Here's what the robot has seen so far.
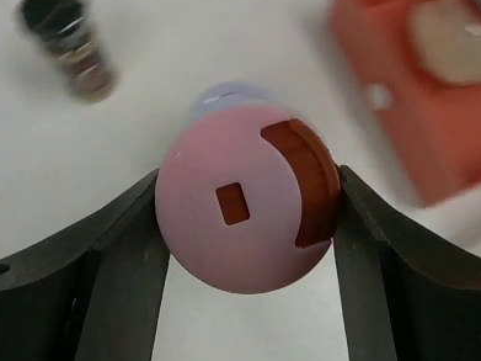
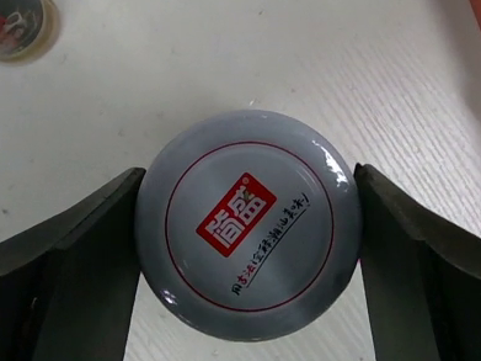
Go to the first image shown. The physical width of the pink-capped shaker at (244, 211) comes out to 46 millimeters.
